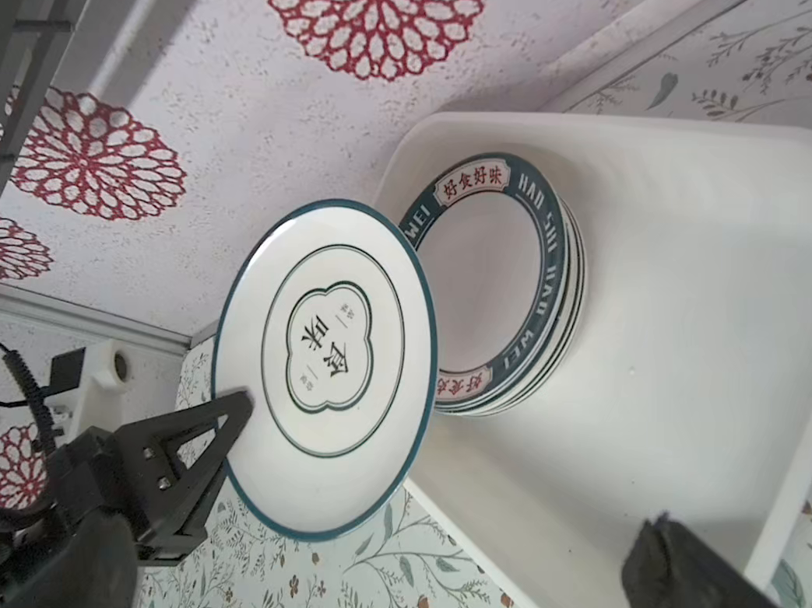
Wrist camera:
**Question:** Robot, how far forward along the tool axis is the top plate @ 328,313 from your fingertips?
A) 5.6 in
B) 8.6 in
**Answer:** B)

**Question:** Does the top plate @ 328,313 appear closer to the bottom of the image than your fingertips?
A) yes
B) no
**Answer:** B)

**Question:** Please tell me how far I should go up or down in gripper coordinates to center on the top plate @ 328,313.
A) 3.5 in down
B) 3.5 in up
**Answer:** A)

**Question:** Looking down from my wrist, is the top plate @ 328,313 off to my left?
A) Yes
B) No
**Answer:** A)

